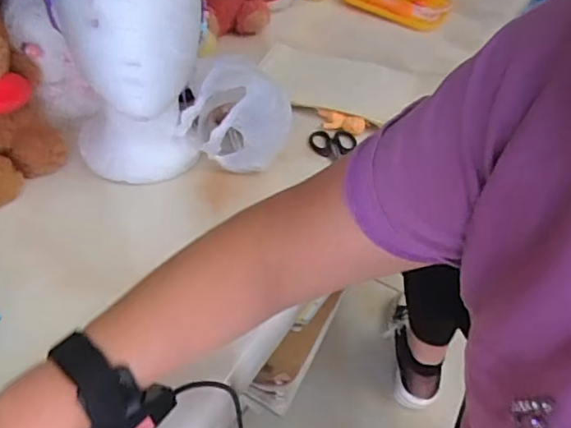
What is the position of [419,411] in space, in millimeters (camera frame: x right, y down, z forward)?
(228, 340, 947)

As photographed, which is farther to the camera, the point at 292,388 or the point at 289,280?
the point at 292,388

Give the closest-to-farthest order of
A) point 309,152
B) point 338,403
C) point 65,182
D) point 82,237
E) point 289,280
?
point 289,280 → point 82,237 → point 65,182 → point 309,152 → point 338,403

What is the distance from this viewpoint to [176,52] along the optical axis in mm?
545

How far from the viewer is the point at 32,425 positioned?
0.327 metres

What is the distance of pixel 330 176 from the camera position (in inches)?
14.07

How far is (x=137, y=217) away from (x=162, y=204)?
3.4cm

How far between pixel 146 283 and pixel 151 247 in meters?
0.210

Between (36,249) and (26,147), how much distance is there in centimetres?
14.0

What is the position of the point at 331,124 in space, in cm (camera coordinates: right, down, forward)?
(6.4, -12.8, 77.3)

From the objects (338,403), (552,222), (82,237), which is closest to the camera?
(552,222)

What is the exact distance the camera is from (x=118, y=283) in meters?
0.539

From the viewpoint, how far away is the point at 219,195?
26.00 inches

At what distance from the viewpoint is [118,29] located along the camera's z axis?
0.505m

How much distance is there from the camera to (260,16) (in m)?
0.928

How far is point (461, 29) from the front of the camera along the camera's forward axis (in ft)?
3.606

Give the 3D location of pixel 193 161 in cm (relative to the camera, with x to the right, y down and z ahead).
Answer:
(-11.8, -6.6, 67.3)

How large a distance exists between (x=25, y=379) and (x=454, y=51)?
1.045 meters

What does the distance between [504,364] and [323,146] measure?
0.496 m

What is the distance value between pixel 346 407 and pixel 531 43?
81.5 cm

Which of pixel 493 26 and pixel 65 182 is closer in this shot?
pixel 65 182

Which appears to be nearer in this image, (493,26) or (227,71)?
(227,71)

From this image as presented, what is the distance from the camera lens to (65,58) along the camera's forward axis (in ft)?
2.095
